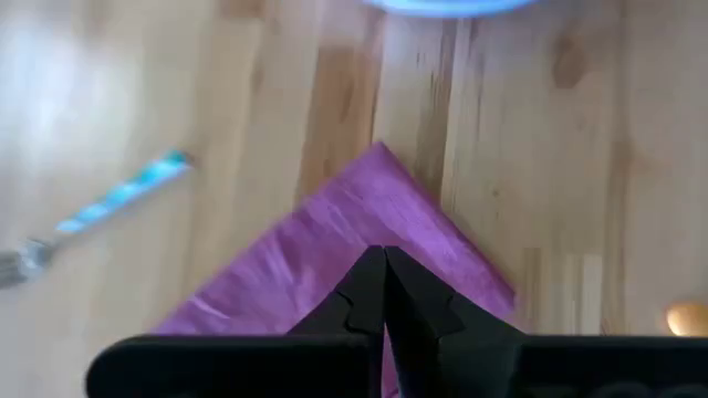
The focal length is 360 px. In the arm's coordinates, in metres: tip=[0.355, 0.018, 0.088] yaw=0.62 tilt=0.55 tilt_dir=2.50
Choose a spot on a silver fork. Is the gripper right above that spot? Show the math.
Silver fork: pixel (25, 261)
Spot straight below the gripper: (408, 265)
Offset right in the picture: about -0.269 m
Offset up in the picture: about 0.004 m
Picture right, in the arm's axes = (cos(yaw), sin(yaw)) = (cos(0.62), sin(0.62)) = (0.814, 0.581)
Picture up, in the arm's axes = (-sin(yaw), cos(yaw)) = (-0.581, 0.814)
Move = offset right * picture right + offset up * picture up = -0.269 * (0.814, 0.581) + 0.004 * (-0.581, 0.814) = (-0.221, -0.153) m
Target = tip + move = (0.355, 0.018) + (-0.221, -0.153) = (0.134, -0.135) m
Length of the move = sqrt((-0.221)^2 + (-0.153)^2) = 0.269 m
Lined up (within 0.02 m)? 0.269 >= 0.02, so no
